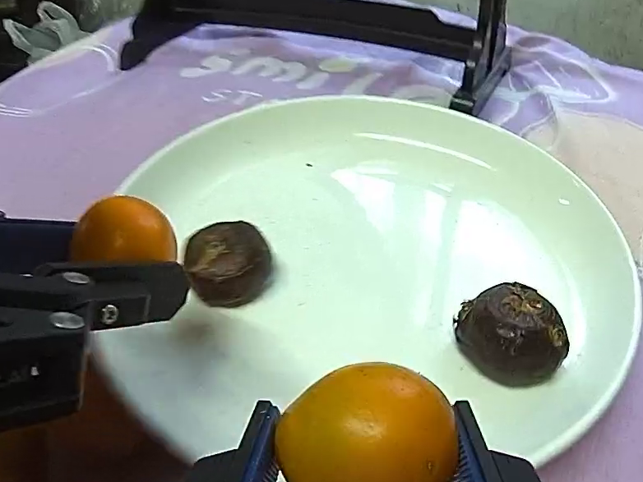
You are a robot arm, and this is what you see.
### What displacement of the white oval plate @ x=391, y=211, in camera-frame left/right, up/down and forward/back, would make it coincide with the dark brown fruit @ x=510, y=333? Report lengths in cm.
right by 4.1 centimetres, down by 5.9 centimetres and back by 8.3 centimetres

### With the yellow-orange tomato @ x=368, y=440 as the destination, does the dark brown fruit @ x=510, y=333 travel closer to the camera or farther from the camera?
closer

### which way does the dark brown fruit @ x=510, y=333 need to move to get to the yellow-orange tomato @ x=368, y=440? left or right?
left

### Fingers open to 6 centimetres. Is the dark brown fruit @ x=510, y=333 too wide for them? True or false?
false

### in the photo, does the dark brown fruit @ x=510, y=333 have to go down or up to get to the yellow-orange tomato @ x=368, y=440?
down

